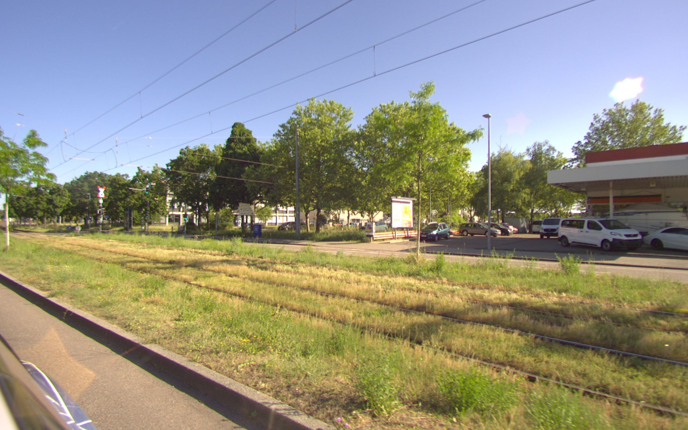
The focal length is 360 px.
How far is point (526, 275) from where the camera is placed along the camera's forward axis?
1026 centimetres

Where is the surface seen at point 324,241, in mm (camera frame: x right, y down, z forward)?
(-1827, 2431, 33907)

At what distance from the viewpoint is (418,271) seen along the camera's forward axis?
465 inches

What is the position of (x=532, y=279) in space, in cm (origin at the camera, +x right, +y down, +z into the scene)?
(516, 171, 989)

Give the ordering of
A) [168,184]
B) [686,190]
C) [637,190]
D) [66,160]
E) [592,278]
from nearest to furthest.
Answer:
[592,278] → [66,160] → [686,190] → [637,190] → [168,184]

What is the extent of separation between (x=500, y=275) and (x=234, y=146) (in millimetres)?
39763

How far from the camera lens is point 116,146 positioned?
83.7 ft

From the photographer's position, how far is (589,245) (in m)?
22.4

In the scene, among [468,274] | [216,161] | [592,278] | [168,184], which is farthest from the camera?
[168,184]

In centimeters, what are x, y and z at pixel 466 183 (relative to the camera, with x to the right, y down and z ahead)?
(1311, -329, 3847)

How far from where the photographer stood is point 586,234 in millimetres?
22668

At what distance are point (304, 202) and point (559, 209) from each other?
47.3m

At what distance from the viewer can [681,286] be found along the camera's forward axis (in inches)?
328

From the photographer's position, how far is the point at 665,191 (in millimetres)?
27647

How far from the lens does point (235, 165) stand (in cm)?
4313

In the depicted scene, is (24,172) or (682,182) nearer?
(24,172)

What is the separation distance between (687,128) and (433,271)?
6012cm

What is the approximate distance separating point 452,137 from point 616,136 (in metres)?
53.7

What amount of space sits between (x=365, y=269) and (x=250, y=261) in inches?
238

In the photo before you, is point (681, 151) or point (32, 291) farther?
point (681, 151)

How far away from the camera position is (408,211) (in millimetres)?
34424

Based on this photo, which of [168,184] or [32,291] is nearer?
[32,291]

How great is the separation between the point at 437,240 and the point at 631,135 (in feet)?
132
